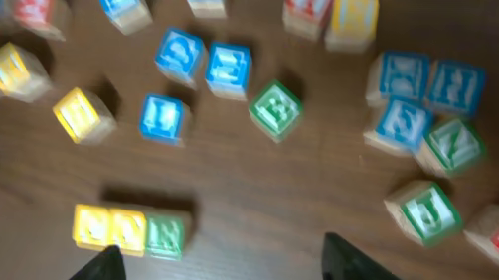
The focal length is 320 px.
1. Which side of the yellow-faced cube @ column 129, row 219, right or left, should a spoon go if it must sit between the yellow-faced cube @ column 129, row 219 and the red-lettered cube @ column 43, row 13 in the picture?
left
2. Suppose an object were set at the exact midpoint of the red-lettered cube @ column 43, row 13 and the yellow-faced cube @ column 129, row 219. Would it show up right of the red-lettered cube @ column 43, row 13 in the image?
yes
